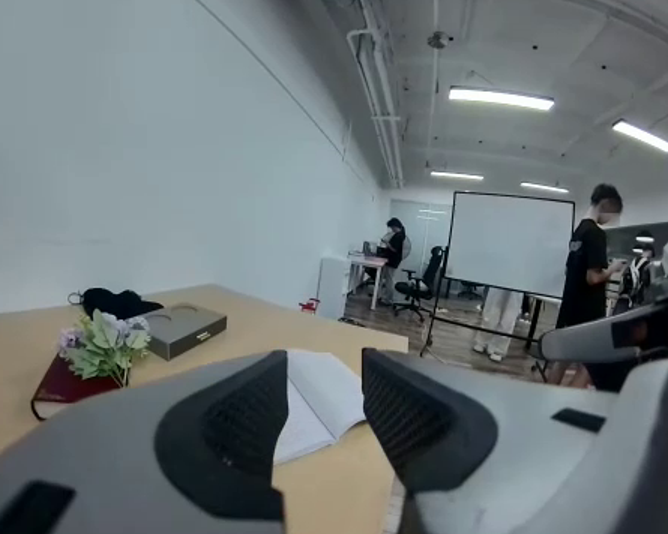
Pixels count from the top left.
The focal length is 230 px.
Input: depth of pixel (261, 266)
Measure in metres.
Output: Approximately 1.585 metres.
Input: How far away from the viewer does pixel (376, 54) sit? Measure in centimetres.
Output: Roughly 151.3 centimetres.
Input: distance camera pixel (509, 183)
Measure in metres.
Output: 4.576 metres.
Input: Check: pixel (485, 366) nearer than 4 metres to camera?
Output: Yep
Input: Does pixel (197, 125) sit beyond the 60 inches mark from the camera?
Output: Nope
